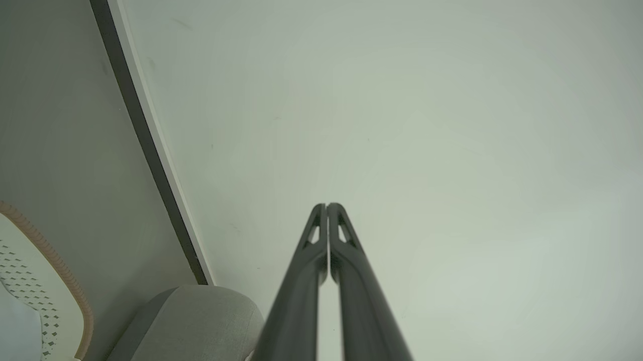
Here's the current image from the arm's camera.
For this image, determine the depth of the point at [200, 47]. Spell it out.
Fifty-four centimetres
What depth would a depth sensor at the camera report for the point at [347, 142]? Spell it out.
Sixty-five centimetres
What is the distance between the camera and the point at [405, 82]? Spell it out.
Fifty-six centimetres
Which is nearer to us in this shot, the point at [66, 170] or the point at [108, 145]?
The point at [66, 170]
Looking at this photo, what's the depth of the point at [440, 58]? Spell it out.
Fifty-four centimetres
